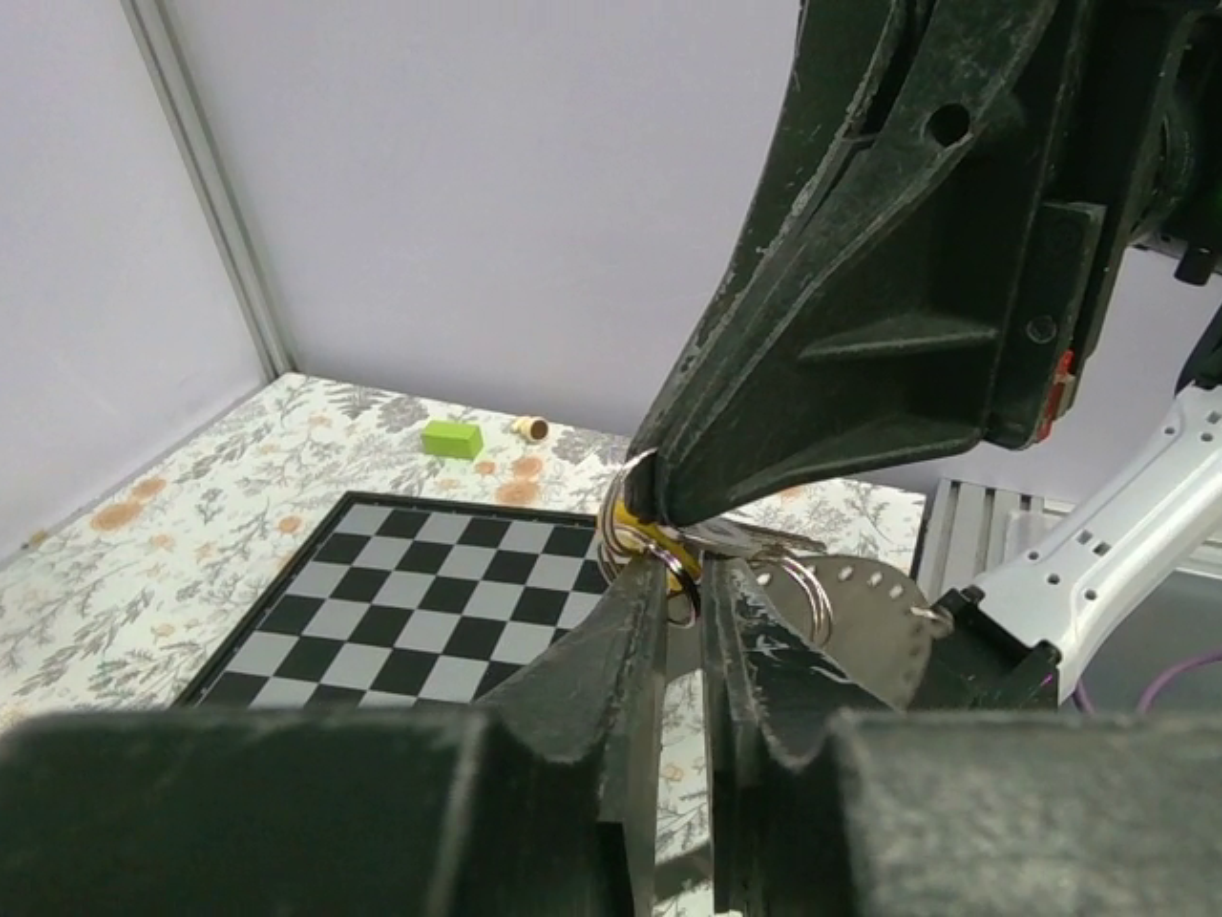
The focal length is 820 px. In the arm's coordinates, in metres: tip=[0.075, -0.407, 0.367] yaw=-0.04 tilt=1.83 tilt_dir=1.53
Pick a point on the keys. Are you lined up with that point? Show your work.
Keys: pixel (655, 535)
Spot straight below the gripper: (692, 570)
Gap right in the picture ≈ -0.006 m
Gap up in the picture ≈ -0.005 m, after correcting for the viewing angle (in raw pixels, the point is above the landing spot)
Picture right, in the arm's axes = (cos(yaw), sin(yaw)) = (cos(-0.04), sin(-0.04)) = (0.999, -0.040)
Picture up, in the arm's axes = (-sin(yaw), cos(yaw)) = (0.040, 0.999)
Move = gap right × picture right + gap up × picture up = -0.006 × (0.999, -0.040) + (-0.005) × (0.040, 0.999) = (-0.006, -0.005) m
Goal = tip + move = (0.075, -0.407) + (-0.006, -0.005) = (0.069, -0.412) m
Length of the move = √((-0.006)² + (-0.005)²) = 0.008 m
Lined up (within 0.02 m)? 0.008 < 0.02, so yes
